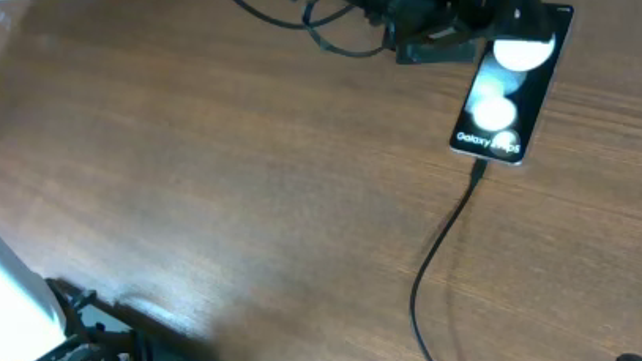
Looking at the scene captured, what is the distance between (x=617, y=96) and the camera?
0.422 m

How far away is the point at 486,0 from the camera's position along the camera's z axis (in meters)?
0.377

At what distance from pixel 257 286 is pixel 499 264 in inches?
9.46

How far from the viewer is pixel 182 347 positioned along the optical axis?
54.2 cm

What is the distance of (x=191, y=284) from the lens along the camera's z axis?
1.847 feet

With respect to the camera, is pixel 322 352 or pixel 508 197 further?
pixel 322 352

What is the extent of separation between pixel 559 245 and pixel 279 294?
0.265 metres

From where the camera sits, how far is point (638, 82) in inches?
16.45

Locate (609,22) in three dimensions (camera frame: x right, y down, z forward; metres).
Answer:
(0.265, -0.145, 0.448)

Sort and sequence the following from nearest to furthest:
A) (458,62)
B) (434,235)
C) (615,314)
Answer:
1. (615,314)
2. (434,235)
3. (458,62)

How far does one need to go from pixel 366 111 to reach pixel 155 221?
11.10 inches

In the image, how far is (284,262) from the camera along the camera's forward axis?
0.520 metres

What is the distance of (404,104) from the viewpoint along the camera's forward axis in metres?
0.518

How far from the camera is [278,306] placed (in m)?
0.507

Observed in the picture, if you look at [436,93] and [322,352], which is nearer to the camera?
[322,352]

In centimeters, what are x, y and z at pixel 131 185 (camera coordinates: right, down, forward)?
(-23.3, 0.6, 65.7)

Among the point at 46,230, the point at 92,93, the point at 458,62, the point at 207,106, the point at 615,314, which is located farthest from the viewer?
the point at 92,93

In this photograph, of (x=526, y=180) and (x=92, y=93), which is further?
(x=92, y=93)

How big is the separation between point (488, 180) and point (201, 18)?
45.8cm

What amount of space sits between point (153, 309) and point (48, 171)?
0.298m

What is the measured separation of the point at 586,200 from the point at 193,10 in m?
0.562

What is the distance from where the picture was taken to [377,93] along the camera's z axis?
53.7 centimetres

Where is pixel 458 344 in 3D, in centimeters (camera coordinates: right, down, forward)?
(11.5, 13.7, 41.7)
